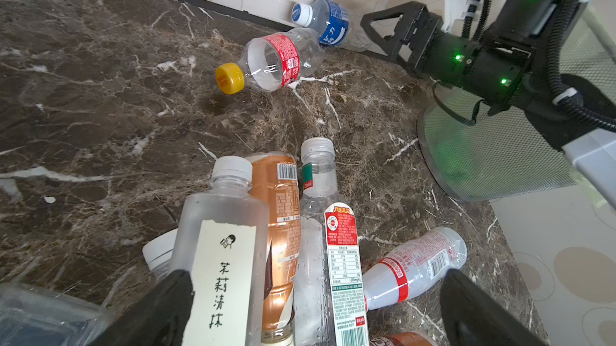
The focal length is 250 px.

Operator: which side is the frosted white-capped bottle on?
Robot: right
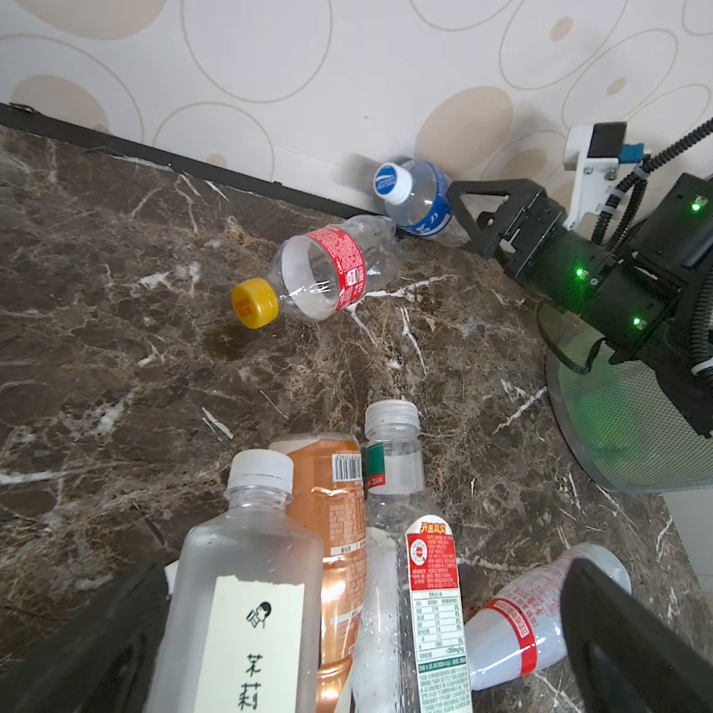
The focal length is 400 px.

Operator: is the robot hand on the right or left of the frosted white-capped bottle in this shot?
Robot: right
